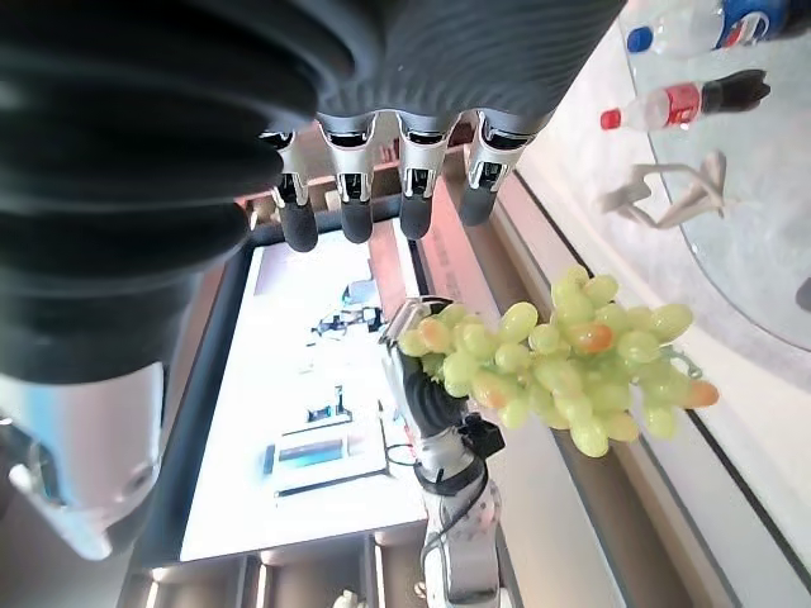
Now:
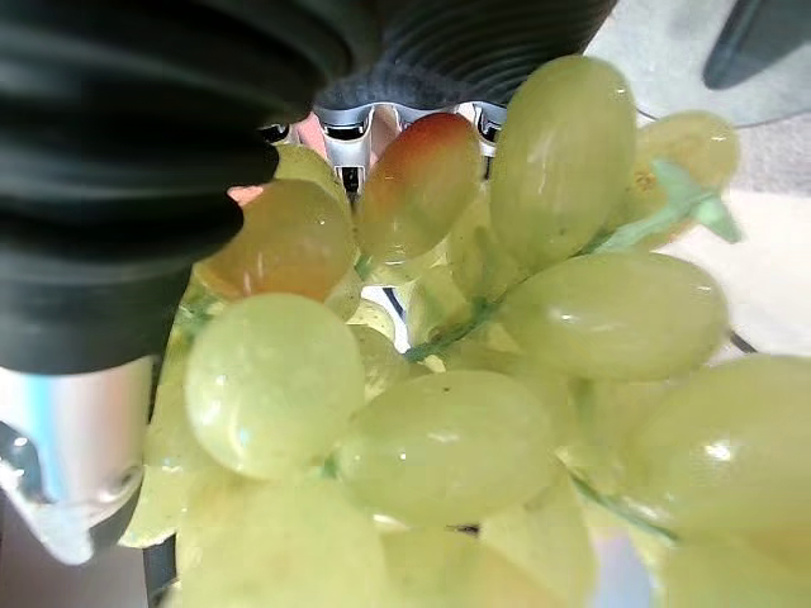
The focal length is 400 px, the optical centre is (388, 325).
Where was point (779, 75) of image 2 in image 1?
out of view
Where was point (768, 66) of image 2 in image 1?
out of view
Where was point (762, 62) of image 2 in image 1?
out of view
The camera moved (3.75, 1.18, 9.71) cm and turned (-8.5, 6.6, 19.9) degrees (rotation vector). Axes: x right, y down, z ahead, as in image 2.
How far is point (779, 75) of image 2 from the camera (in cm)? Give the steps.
Same point in image 1: out of view, so can't triangulate
Estimated depth ≈ 48.0 cm
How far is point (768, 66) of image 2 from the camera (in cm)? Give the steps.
Same point in image 1: out of view, so can't triangulate
Estimated depth ≈ 48.5 cm
